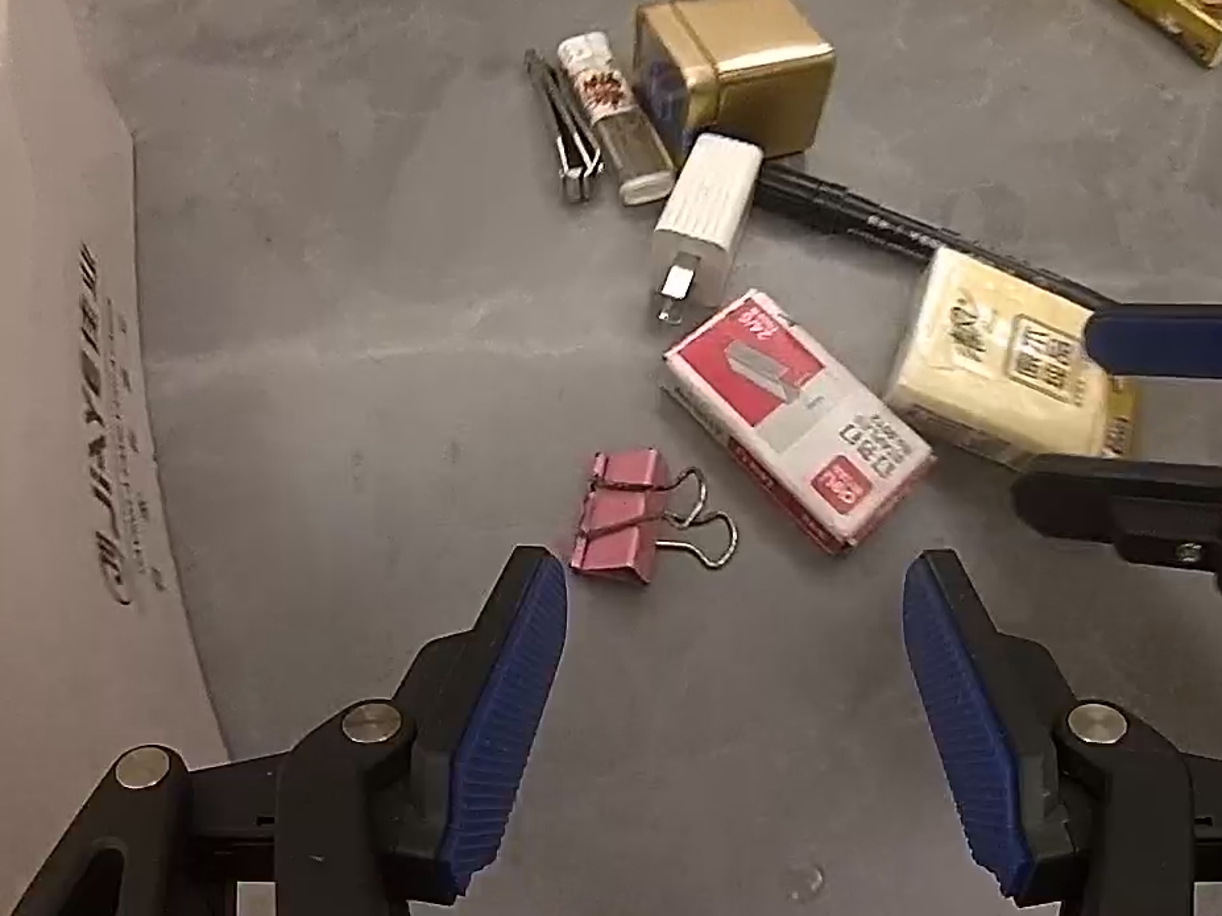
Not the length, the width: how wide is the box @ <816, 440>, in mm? approximately 38 millimeters
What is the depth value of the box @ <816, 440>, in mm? approximately 206 millimeters
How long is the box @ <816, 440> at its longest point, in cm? approximately 7.0 centimeters
